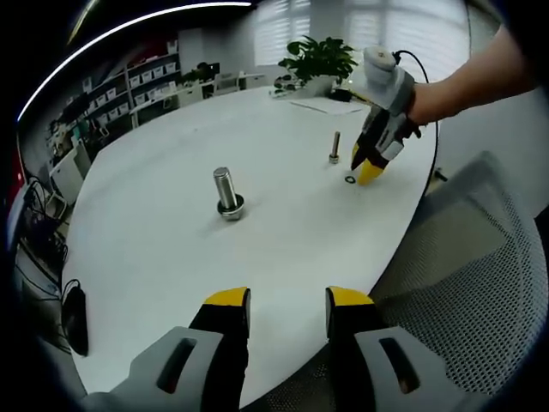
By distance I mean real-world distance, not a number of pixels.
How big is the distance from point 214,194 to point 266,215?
97mm

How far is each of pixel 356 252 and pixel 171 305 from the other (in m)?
0.220

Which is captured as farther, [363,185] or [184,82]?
[184,82]

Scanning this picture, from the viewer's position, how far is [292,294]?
16.7cm

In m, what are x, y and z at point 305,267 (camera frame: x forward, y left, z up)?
(0.188, -0.023, -0.063)

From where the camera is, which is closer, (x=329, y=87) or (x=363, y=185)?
(x=363, y=185)

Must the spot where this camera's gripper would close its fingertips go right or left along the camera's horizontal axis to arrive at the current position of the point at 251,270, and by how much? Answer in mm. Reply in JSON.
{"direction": "left", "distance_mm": 33}

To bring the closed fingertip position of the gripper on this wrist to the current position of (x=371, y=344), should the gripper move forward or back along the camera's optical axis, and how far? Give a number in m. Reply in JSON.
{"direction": "back", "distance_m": 0.074}

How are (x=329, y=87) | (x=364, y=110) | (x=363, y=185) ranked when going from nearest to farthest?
1. (x=363, y=185)
2. (x=364, y=110)
3. (x=329, y=87)

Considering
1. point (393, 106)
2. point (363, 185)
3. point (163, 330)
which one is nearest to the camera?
point (163, 330)

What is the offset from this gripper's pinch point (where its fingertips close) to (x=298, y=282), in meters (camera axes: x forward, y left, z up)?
(0.052, -0.017, -0.025)

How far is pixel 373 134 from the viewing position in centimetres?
24.1

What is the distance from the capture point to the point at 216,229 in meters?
0.224

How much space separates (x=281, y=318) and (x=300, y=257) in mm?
71

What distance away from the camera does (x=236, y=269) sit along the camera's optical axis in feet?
0.614

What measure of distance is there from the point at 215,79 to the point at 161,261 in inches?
136.66

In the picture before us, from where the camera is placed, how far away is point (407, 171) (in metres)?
0.323

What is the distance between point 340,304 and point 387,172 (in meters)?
0.311

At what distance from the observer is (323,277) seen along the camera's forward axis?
0.589 feet

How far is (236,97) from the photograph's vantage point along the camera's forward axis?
842 mm

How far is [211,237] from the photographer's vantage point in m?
0.216

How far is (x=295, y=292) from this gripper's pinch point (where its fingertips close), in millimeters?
58

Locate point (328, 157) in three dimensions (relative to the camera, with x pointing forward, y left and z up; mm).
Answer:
(344, -86, 102)

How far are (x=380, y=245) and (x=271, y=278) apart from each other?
0.139 m

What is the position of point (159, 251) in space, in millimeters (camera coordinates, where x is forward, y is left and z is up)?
(197, 169, -56)

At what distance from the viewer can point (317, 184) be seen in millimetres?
285

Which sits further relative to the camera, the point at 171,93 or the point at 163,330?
the point at 171,93
